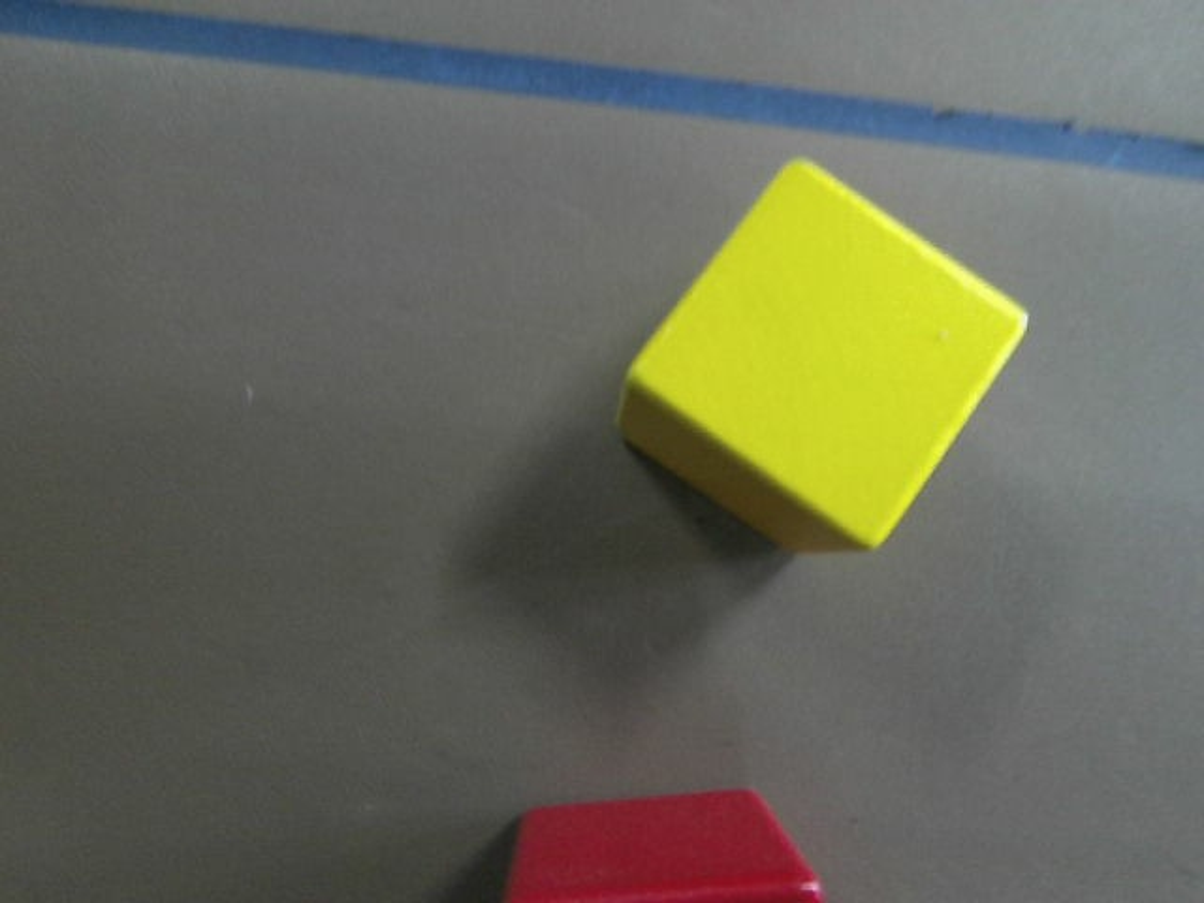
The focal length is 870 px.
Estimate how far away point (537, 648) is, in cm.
18.4
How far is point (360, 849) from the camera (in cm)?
17.9
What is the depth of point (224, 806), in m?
0.18
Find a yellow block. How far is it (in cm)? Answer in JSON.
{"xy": [830, 352], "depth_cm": 14.2}
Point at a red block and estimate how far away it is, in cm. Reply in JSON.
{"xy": [697, 847], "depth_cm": 15.0}
